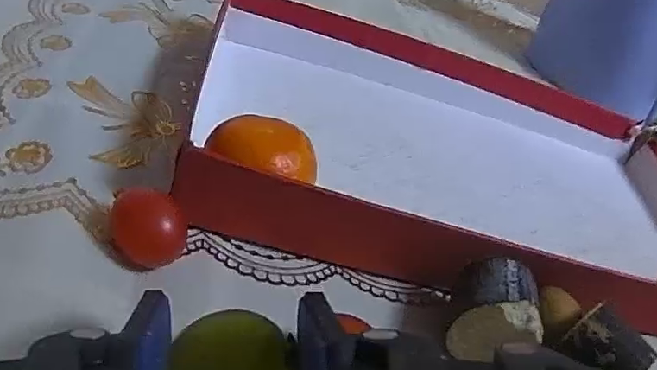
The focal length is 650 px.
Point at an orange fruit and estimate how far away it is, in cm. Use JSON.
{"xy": [272, 146], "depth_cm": 24.3}
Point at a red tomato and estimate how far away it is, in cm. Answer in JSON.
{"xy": [148, 224], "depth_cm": 21.2}
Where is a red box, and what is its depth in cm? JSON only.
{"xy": [450, 162], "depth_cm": 34.5}
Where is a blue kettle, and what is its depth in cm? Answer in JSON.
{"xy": [622, 22], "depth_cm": 48.7}
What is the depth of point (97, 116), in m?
0.285
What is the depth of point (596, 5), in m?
0.503
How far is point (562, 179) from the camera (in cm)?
37.1
